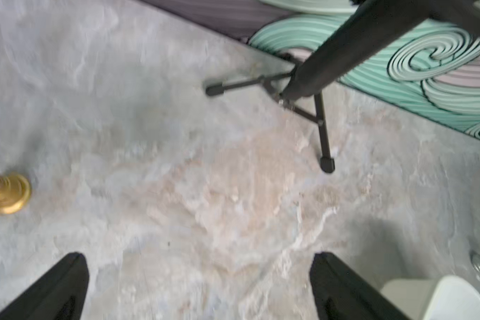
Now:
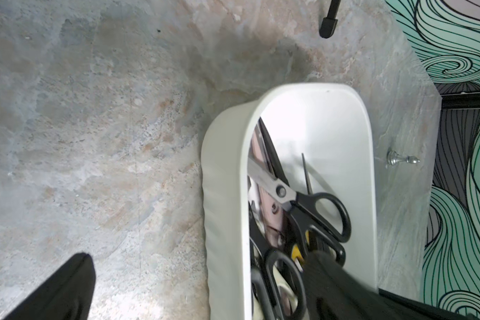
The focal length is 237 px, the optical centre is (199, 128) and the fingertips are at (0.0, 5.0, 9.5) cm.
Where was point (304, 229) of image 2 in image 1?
out of view
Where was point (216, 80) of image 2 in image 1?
[227, 263]
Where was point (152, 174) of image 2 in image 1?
out of view
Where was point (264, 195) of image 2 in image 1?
out of view
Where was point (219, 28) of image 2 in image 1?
[220, 215]
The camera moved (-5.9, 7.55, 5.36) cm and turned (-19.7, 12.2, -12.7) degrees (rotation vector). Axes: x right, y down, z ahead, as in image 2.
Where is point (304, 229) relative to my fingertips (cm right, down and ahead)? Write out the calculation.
Same point in image 1: out of view, so can't triangulate
Depth: about 20.8 cm
Right of the camera: about 9.2 cm
Down from the camera: about 8.2 cm
From the fingertips = (right, down, depth) - fingertips = (9.2, 8.2, 20.8) - (0.0, 5.0, 9.5) = (9.2, 3.2, 11.3) cm
Is that point where the fingertips would close? no
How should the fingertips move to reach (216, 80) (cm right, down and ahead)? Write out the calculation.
Same point in image 1: (227, 263)
Lens distortion: small, but non-square pixels can throw off triangulation
Depth: about 20.2 cm
Right of the camera: about 1.5 cm
Down from the camera: about -3.9 cm
From the fingertips = (right, down, depth) - fingertips = (1.5, -3.9, 20.2) - (0.0, 5.0, 9.5) = (1.5, -8.9, 10.7) cm
Is that point where the fingertips would close? no
